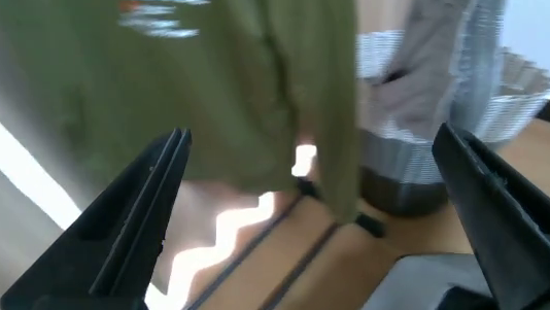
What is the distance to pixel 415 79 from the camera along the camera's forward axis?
676 mm

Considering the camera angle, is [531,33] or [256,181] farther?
[531,33]

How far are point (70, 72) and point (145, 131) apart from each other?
140 millimetres

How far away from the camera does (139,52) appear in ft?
1.523

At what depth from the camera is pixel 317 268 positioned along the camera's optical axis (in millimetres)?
945

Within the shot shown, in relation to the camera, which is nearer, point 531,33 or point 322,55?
point 322,55

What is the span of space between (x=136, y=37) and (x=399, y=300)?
62.0cm

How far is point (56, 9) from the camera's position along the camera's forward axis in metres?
0.428

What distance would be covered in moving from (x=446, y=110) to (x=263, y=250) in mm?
626

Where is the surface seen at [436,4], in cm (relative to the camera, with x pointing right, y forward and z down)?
(28.0, 57.1, -26.3)

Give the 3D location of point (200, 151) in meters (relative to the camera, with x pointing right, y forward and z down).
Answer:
(-0.132, 0.590, -0.006)

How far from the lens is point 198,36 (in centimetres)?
43.2

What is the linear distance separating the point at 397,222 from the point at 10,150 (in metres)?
0.949

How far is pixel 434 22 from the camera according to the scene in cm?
58.8

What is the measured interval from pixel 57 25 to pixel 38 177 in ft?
0.875

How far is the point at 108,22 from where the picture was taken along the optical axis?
1.437ft

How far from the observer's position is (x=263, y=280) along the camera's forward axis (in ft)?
3.073

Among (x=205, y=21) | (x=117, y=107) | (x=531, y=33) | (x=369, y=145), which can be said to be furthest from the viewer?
(x=531, y=33)

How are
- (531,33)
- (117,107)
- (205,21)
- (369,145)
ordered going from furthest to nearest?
(531,33), (369,145), (117,107), (205,21)

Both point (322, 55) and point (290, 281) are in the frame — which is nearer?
point (322, 55)

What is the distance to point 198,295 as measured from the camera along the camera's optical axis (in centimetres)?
92.5

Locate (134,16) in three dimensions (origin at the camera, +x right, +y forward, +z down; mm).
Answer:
(-180, 429, -177)

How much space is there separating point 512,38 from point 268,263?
114.6 cm
